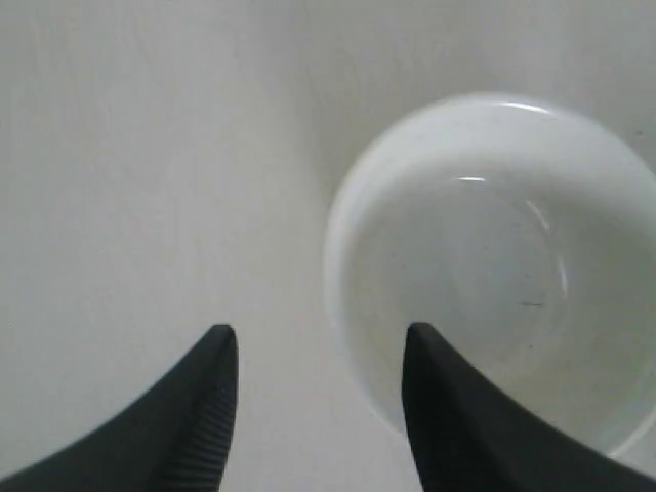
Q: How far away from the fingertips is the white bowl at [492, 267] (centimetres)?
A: 11.5cm
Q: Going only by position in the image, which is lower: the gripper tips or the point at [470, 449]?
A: the point at [470, 449]
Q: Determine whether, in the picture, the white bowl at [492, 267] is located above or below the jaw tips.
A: above
